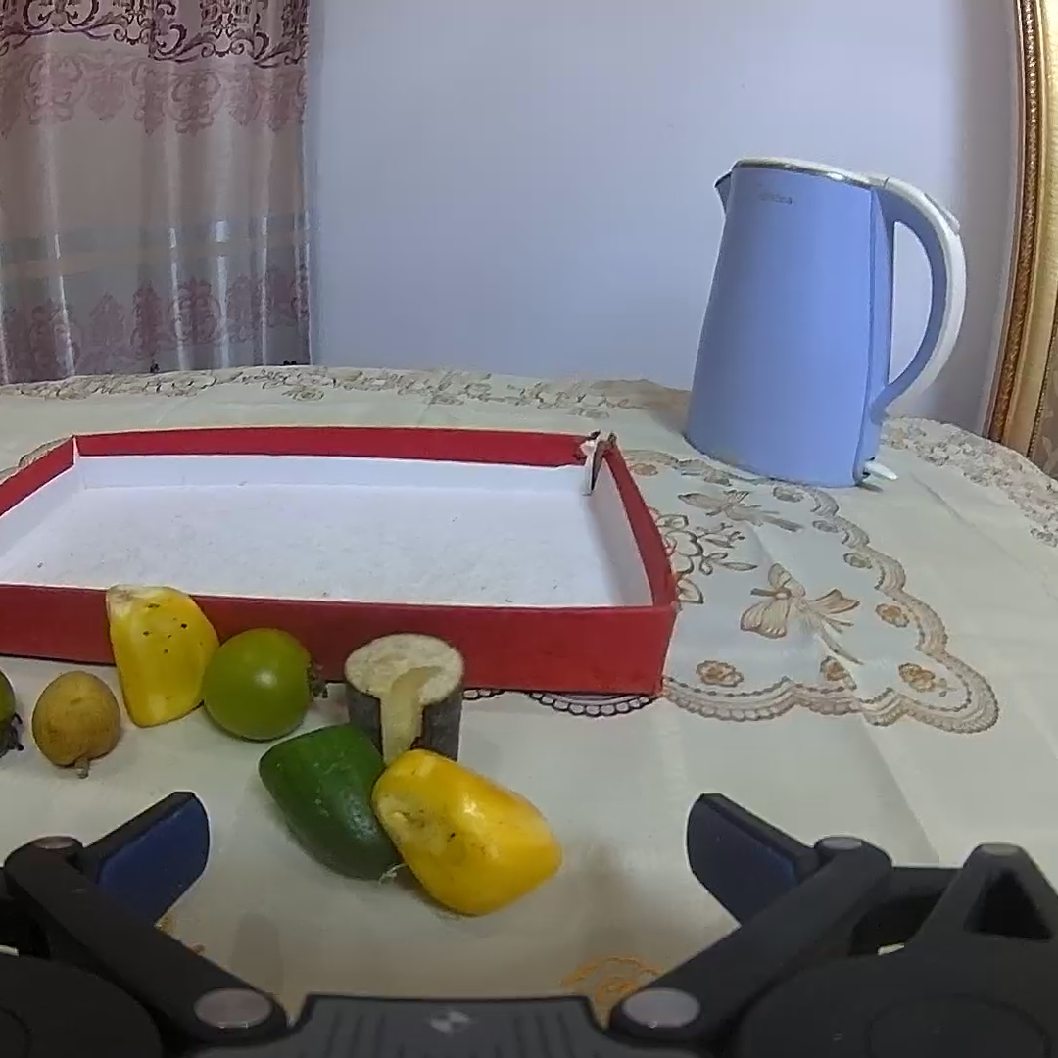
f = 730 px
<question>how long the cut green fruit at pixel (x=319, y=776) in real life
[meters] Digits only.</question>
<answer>0.041</answer>
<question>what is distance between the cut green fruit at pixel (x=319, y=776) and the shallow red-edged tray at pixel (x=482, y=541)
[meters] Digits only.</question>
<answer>0.193</answer>
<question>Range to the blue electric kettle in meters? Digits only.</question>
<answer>0.446</answer>
